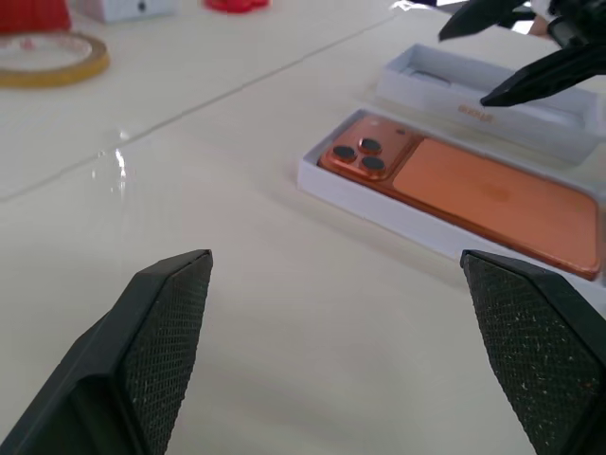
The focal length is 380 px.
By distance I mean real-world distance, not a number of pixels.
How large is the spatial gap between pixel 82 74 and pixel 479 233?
0.328 metres

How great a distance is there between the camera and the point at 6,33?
34.6cm

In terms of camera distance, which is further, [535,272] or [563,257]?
[563,257]

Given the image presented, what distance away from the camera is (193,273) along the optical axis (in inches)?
3.47

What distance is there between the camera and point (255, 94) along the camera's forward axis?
31.9 centimetres

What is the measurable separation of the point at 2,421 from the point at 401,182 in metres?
0.204

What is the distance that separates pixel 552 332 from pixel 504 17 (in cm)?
28.8

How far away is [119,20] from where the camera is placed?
1.368ft

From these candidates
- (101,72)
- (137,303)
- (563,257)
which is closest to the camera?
(137,303)

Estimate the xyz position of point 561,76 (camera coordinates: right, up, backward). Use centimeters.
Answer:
(16.0, 9.5, -23.0)

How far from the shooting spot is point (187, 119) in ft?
0.919

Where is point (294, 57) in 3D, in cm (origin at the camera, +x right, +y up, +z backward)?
(-0.9, 18.0, -39.0)

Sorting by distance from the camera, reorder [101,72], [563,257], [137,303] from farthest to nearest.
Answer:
[101,72]
[563,257]
[137,303]

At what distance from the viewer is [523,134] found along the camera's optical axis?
0.305 m

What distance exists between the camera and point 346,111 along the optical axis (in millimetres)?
316

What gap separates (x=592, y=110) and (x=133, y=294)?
42.6cm

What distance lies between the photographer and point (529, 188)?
0.226m

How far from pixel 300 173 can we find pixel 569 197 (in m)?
0.163

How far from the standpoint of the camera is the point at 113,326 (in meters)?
0.062

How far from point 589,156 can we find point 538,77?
4.32 inches

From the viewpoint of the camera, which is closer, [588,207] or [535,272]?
[535,272]

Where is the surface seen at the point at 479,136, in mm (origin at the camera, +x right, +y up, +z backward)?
(146, 77, -310)

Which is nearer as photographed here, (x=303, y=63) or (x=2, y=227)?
(x=2, y=227)
